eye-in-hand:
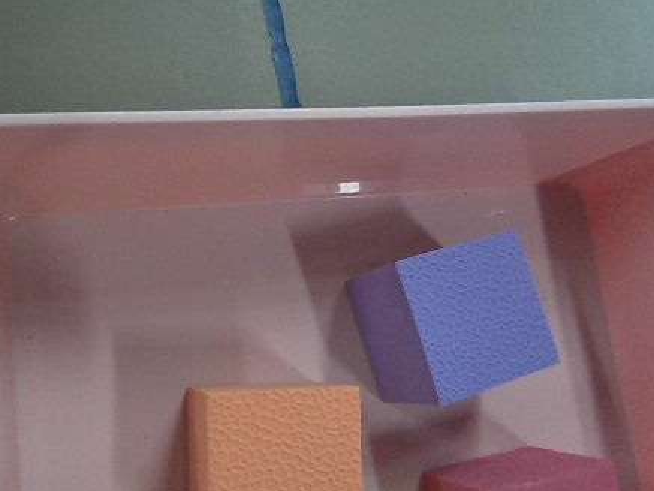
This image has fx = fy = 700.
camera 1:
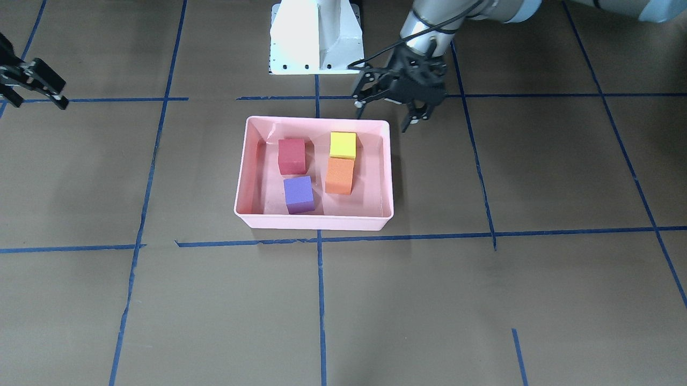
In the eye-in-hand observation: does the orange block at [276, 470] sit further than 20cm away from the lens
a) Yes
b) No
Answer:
a) Yes
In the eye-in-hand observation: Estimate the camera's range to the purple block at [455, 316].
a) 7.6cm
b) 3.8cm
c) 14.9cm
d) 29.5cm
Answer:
d) 29.5cm
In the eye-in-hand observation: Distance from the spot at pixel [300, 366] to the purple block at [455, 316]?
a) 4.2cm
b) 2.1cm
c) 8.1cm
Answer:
c) 8.1cm
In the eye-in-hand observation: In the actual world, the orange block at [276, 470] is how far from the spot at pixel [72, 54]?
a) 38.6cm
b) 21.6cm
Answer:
b) 21.6cm
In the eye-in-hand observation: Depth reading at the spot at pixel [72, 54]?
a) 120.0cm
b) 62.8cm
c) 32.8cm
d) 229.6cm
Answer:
c) 32.8cm
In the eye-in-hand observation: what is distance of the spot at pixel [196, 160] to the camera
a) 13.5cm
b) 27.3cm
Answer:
b) 27.3cm
